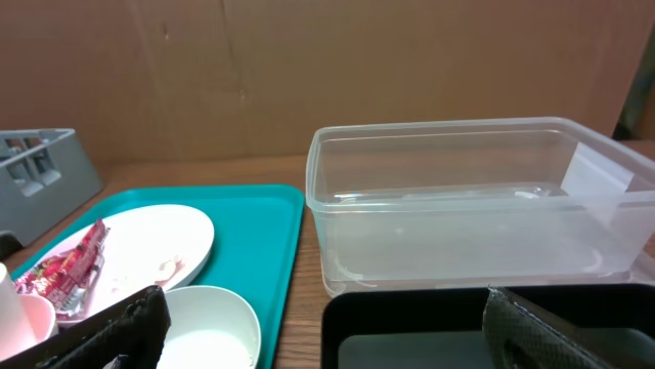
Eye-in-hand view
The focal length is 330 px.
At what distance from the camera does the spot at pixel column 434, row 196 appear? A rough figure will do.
18 inches
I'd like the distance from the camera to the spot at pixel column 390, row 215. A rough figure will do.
11 inches
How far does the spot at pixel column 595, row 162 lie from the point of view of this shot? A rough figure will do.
14 inches
